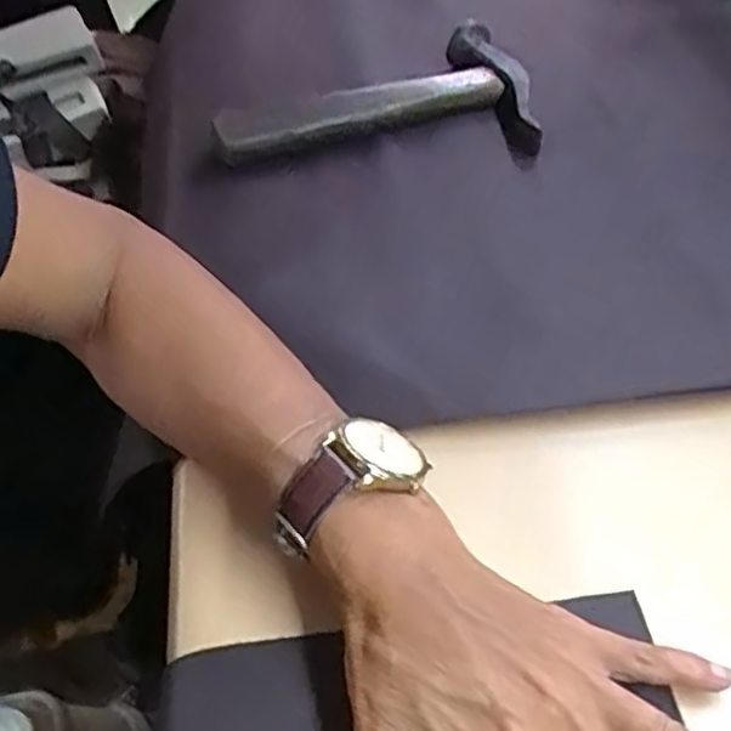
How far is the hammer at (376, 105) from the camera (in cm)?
46.5
